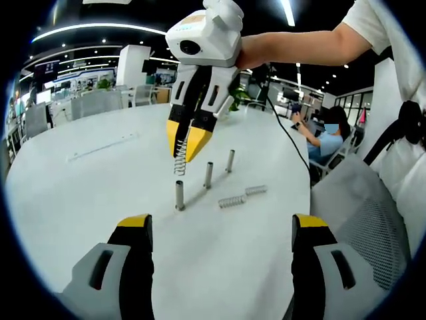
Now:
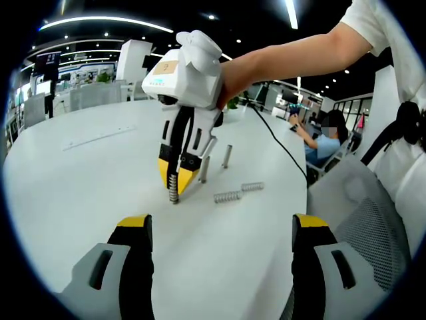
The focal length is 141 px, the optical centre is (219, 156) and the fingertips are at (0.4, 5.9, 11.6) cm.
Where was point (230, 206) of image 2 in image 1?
[234, 210]
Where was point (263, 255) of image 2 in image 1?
[265, 257]
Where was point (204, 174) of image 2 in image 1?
[208, 180]
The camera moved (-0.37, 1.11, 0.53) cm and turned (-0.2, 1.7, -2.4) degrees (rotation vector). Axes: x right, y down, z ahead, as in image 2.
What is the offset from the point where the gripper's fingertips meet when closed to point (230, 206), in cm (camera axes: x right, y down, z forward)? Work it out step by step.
In image 1: (234, 210)
Lens distortion: small
Corrected for the turn = (234, 210) rotated by (0.2, -1.7, 2.4) degrees = (228, 210)
Parallax in y = 210 - 206 = 4 px, too small to triangulate
Depth ~ 24.0 cm
Right of the camera ~ 2.1 cm
Down from the camera ~ 8.9 cm
From the fingertips = (right, down, depth) - fingertips = (2.1, 8.9, 24.0) - (0.4, 5.9, 11.6) = (1.7, 3.0, 12.4) cm
Is that point where the fingertips would close? no
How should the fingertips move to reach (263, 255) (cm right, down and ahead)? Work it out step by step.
In image 1: (265, 257)
Lens distortion: too large to triangulate
Depth ~ 16.0 cm
Right of the camera ~ 6.4 cm
Down from the camera ~ 14.3 cm
From the fingertips = (right, down, depth) - fingertips = (6.4, 14.3, 16.0) - (0.4, 5.9, 11.6) = (6.0, 8.4, 4.4) cm
Is that point where the fingertips would close? no
